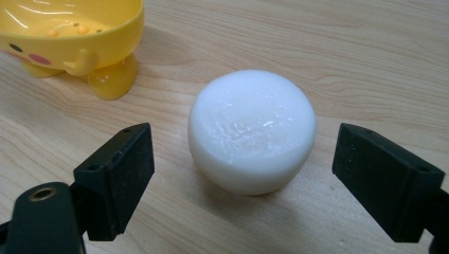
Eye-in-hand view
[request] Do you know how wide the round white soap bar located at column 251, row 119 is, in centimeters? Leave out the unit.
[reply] 6
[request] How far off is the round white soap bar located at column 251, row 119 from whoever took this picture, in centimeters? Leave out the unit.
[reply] 11
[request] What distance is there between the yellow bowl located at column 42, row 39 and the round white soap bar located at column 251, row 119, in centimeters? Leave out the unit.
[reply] 11
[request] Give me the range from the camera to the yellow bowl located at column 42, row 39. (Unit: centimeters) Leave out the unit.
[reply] 11
